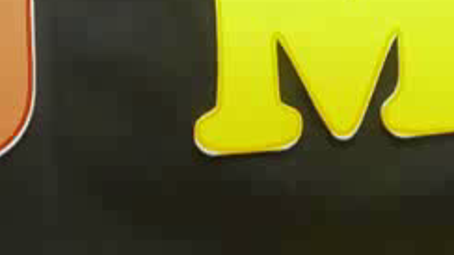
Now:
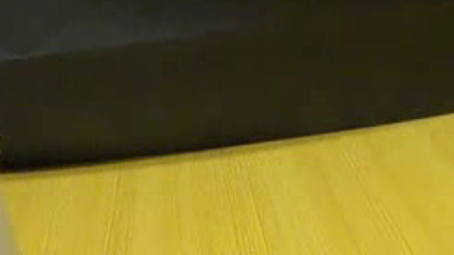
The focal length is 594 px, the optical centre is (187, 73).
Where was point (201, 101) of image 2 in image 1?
out of view
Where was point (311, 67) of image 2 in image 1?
out of view
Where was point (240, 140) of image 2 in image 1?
out of view
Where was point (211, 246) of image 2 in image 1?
out of view
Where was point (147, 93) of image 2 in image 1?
out of view
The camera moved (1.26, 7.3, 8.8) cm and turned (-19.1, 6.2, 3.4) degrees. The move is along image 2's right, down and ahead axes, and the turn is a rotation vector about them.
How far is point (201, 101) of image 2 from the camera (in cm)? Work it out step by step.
In image 1: out of view, so can't triangulate
Estimated depth: about 64.2 cm
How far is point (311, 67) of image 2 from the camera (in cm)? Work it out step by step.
In image 1: out of view, so can't triangulate
Estimated depth: about 63.2 cm
